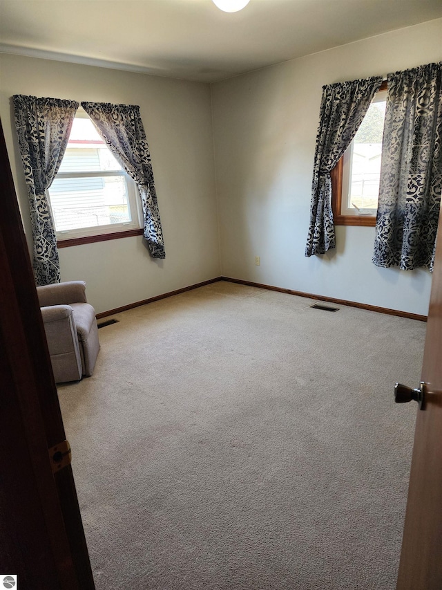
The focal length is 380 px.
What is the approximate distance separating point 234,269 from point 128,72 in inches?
104

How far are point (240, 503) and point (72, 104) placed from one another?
3.64 metres

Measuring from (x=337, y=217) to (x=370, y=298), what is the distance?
0.93m

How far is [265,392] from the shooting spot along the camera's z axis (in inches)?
103

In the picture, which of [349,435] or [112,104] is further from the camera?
[112,104]

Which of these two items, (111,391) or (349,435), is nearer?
(349,435)

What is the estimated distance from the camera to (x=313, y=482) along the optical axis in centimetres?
184

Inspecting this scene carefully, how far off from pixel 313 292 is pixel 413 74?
2301mm

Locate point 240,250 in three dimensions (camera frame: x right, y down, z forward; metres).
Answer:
(0.27, -0.60, 5.14)

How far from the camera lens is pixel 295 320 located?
3865 millimetres

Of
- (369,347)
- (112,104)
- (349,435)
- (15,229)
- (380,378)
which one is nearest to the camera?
(15,229)

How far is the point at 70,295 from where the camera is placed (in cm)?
332

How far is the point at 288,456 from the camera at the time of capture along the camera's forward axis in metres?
2.02

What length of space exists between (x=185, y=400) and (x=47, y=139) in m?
2.71

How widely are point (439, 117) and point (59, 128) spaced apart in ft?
10.9

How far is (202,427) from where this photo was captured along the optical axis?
2.29 metres

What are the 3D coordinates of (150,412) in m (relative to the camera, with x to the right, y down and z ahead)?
(-0.46, 0.76, 2.47)

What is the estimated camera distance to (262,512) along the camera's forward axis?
1.68 m

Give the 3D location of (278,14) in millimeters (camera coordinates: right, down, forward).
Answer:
(422, -2049, 2781)

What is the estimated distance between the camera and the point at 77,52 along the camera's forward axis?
3369 mm

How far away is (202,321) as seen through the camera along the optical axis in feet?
13.0

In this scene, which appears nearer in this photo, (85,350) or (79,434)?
(79,434)

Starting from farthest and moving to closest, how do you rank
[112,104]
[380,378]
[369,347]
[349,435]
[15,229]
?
[112,104] > [369,347] > [380,378] > [349,435] > [15,229]
